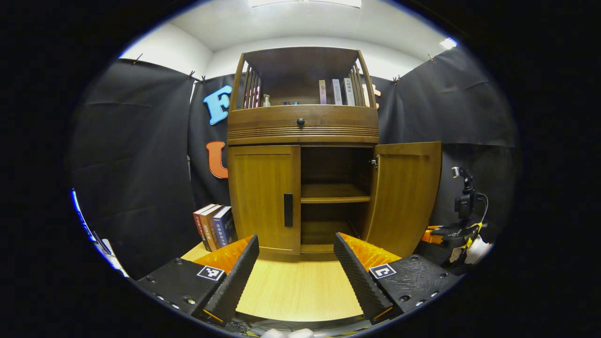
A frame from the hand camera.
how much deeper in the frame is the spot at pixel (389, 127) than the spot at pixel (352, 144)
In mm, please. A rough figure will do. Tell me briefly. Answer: I'd say 500 mm.
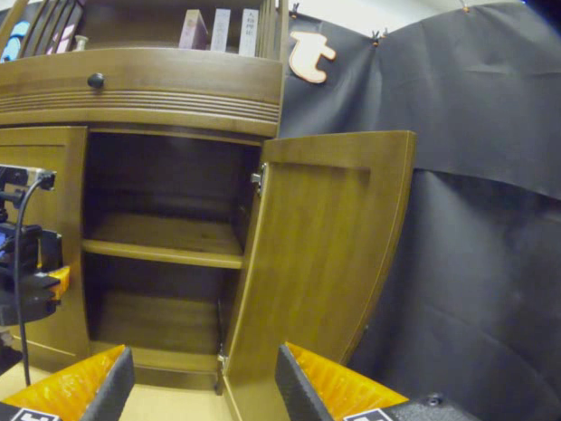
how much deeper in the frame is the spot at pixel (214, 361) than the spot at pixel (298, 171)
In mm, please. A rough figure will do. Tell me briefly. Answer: I'd say 141 mm.
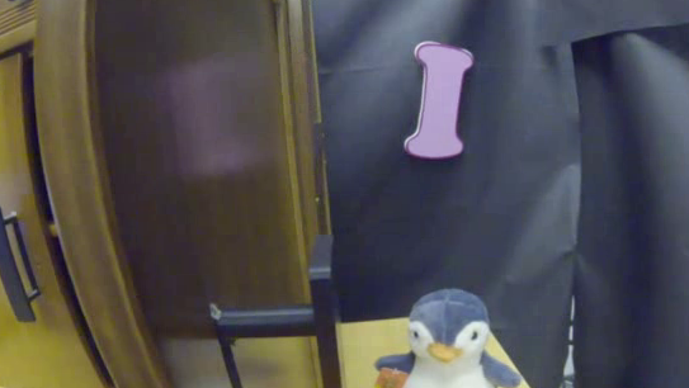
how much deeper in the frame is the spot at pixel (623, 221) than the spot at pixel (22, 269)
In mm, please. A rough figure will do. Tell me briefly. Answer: I'd say 258 mm.
